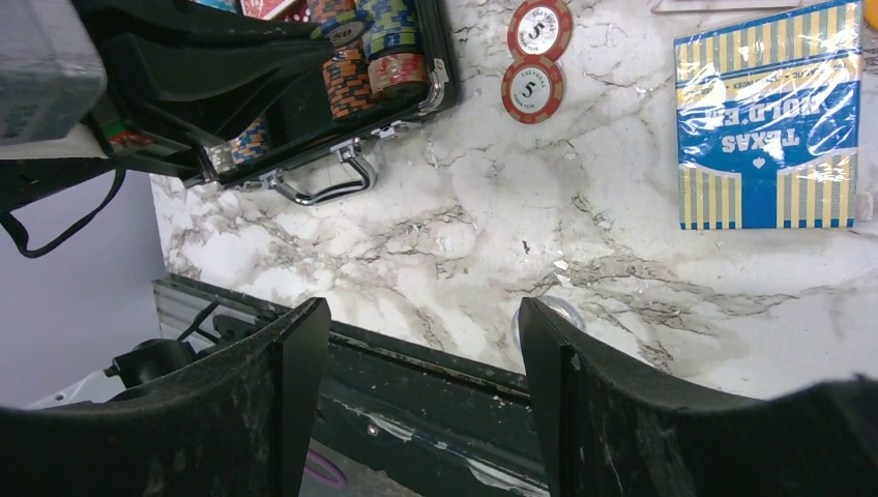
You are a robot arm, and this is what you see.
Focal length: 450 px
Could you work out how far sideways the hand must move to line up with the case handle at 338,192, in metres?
0.083 m left
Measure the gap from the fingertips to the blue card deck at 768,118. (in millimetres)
170 mm
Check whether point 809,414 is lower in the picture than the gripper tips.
yes
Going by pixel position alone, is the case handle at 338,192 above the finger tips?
yes
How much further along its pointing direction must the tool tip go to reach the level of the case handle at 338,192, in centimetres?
20.5 cm
